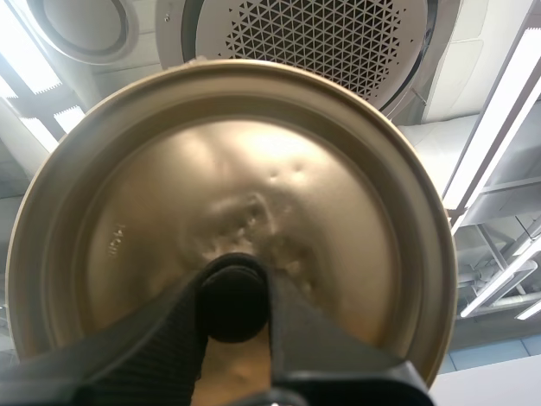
From where the picture was taken, pixel (436, 223) is about 0.127 metres away.
Checking pixel (171, 134) against pixel (417, 59), the farther from the camera turns out to be pixel (417, 59).
Judging by eye, pixel (435, 41) is 1.048 metres from the camera.
The camera sees pixel (295, 145) at a depth of 0.136 metres.
Along the optical axis, pixel (520, 310) is offset behind pixel (427, 119) by 1.862 metres.
As the crow flies, pixel (435, 41) to pixel (427, 119) is 0.817 metres.
